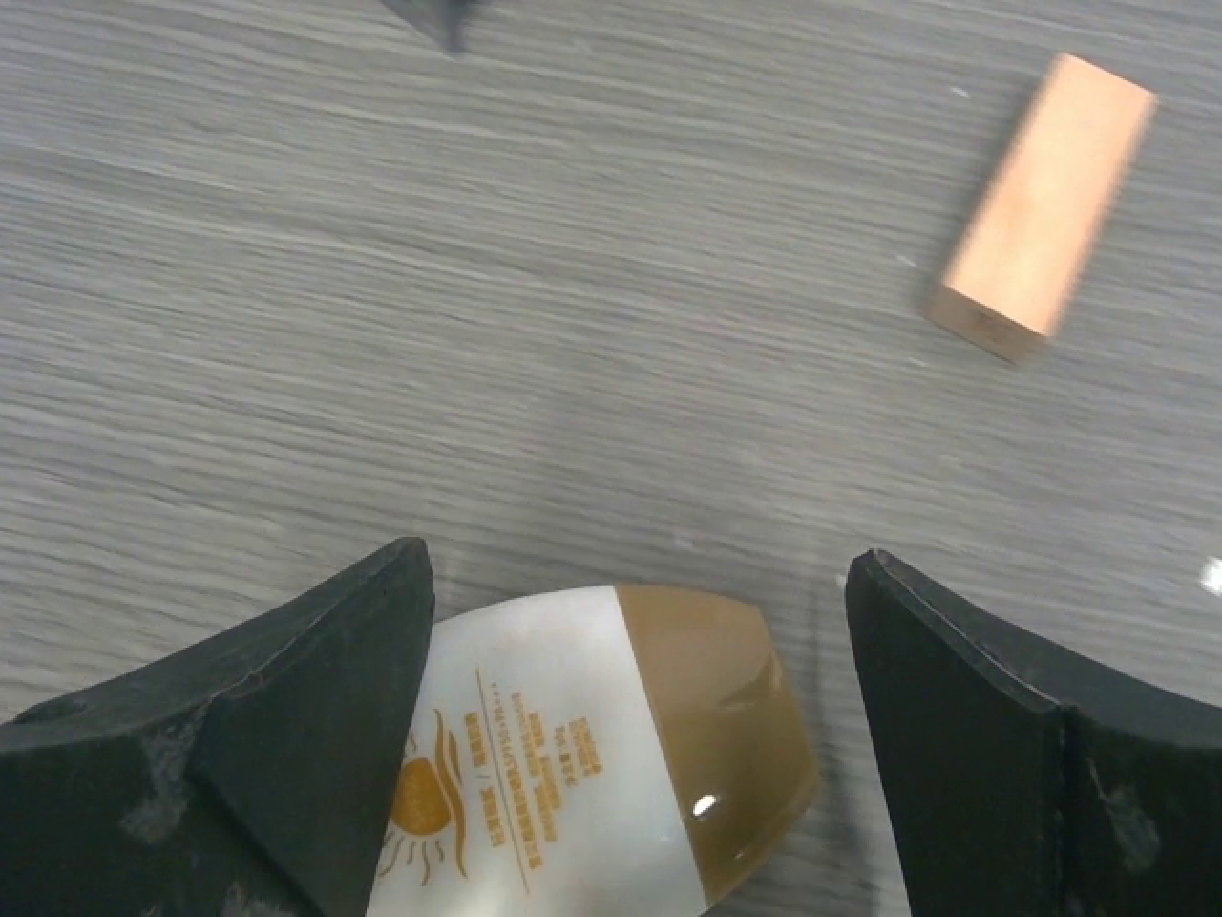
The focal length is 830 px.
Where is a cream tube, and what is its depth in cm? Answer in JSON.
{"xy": [606, 791], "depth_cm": 12.4}
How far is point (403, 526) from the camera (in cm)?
16.8
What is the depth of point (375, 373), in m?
0.177
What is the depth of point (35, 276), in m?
0.179
